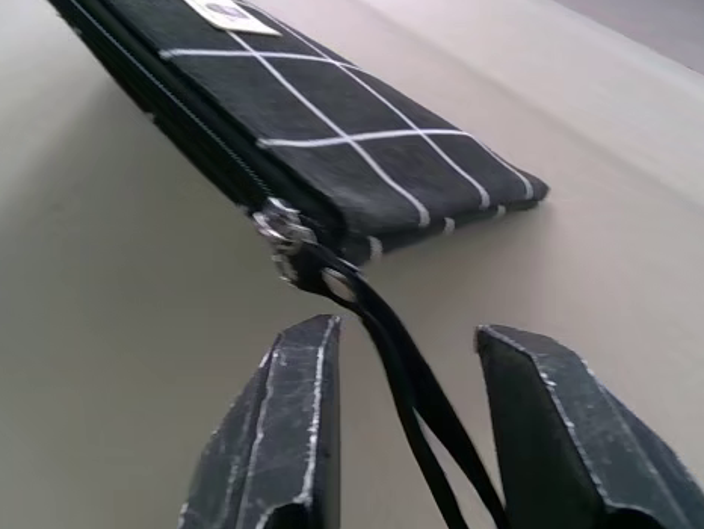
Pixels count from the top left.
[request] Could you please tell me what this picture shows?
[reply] It shows a dark fabric pouch with a pattern of white lines, lying on a pale surface in front of a gripper.
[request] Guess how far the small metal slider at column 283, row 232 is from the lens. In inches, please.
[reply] 4.2 inches.
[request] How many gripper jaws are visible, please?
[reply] Two gripper jaws.
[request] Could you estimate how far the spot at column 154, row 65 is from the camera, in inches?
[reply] 5.0 inches.
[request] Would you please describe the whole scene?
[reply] A dark zippered pouch with a white grid pattern rests on a plain, pale surface, with a small white label near the top edge of the view. A black strap hangs from the zipper end and runs down between two worn, dark gripper jaws at the bottom. The jaws are open on either side of the strap.
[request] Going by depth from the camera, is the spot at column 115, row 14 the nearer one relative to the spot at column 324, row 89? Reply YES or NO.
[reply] YES.
